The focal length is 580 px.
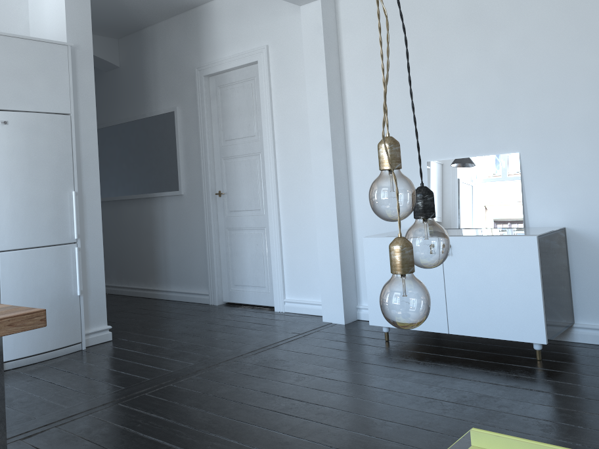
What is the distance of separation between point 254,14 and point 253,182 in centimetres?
162

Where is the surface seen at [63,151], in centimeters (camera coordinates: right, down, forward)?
(-180, -55, 439)

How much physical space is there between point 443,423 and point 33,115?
3.45m

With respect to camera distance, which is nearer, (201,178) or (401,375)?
(401,375)

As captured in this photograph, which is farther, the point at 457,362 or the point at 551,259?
the point at 551,259

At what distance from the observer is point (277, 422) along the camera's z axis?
2.85 m

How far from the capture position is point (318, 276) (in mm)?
5115

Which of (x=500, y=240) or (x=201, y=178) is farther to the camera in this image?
(x=201, y=178)

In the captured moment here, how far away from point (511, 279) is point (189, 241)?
3.71m

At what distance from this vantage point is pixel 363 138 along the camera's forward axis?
4.68 meters

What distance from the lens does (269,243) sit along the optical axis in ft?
18.2

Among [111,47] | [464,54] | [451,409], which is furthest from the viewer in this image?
[111,47]

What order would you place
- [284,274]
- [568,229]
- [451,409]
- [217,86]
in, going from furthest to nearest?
[217,86]
[284,274]
[568,229]
[451,409]

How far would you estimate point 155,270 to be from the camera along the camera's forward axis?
667cm

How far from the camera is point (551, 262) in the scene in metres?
8.96

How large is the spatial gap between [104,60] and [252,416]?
5.21 m

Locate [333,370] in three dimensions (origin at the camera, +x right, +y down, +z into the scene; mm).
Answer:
(207, 866, 3569)

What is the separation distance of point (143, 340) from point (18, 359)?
2.96 ft

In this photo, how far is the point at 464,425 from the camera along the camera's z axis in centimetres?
265

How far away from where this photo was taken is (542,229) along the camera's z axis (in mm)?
5475

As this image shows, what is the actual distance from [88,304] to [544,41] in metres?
3.87

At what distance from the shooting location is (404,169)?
14.6 feet

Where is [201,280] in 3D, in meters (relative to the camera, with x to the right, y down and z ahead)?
(-1.03, 0.58, 6.16)
